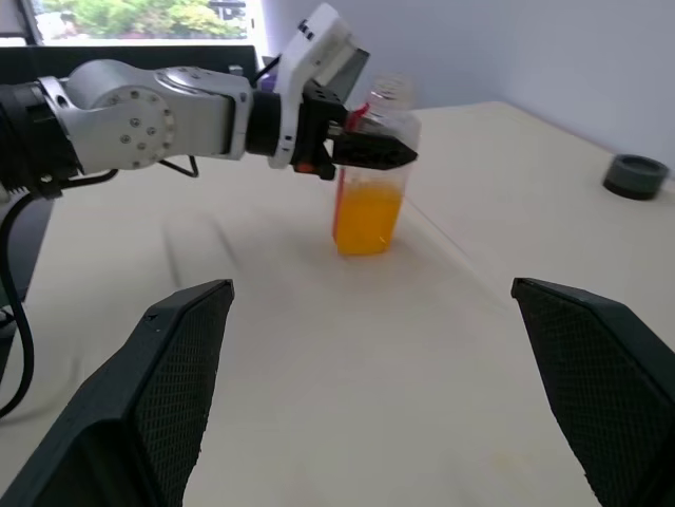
Operator: the depth at the orange drink seen at (x=367, y=219), in centimeters?
Robot: 37
Operator: Depth to the surface at (x=115, y=468), please. (in centimeters)
Robot: 6
Operator: What's the z-distance of the surface at (x=216, y=107) from the camera, in centimeters?
Robot: 28
Operator: Kindly provide the distance between the orange drink seen at (x=367, y=219) and the surface at (x=115, y=468). (in centimeters)
Robot: 33
Operator: I need to know: is the surface at (x=46, y=277) over 20 cm from the camera?
Robot: Yes.
Operator: What's the straight distance from the surface at (x=216, y=107) over to the surface at (x=644, y=326), in centimeters?
Robot: 27
